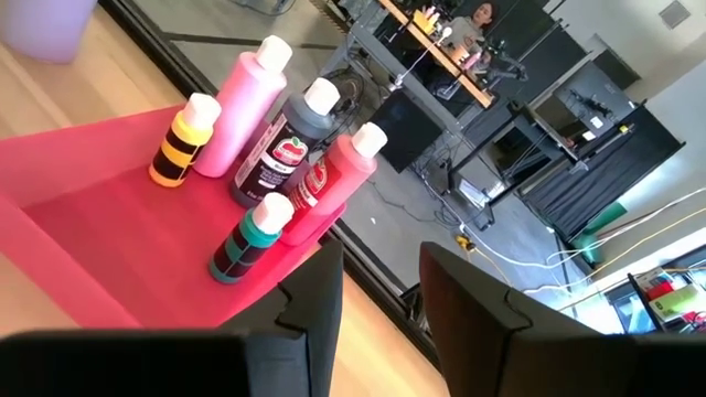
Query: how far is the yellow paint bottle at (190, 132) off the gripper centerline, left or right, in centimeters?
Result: Left 15.3 cm.
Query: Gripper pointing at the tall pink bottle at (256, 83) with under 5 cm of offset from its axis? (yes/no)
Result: No.
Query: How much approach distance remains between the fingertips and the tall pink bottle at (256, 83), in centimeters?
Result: 24.5 cm.
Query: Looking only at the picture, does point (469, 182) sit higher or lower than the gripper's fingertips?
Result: Higher.
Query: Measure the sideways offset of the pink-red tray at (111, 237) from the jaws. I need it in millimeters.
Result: Left 205 mm.
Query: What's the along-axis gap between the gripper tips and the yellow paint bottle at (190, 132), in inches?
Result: 8.6 in.
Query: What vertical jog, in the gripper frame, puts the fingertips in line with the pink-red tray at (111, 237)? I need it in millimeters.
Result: Down 77 mm.
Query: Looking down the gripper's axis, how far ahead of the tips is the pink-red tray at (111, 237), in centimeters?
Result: 16.2 cm.
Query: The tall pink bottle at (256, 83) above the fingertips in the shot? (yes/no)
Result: Yes.
